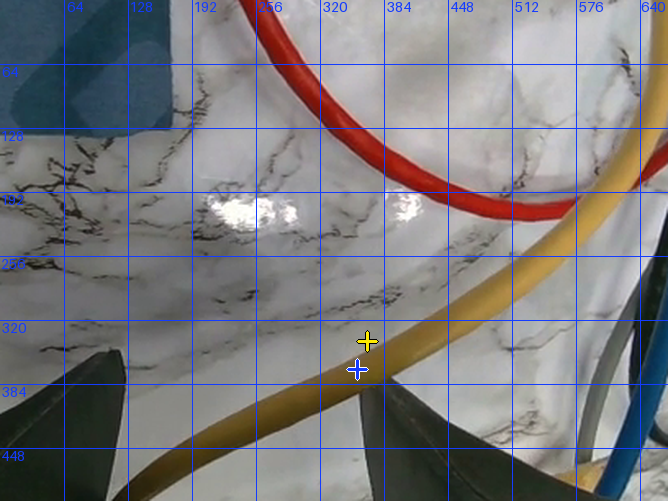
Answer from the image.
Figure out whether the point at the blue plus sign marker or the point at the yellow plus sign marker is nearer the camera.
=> the point at the blue plus sign marker
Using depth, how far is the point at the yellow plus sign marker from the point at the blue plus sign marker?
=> 6.1 cm
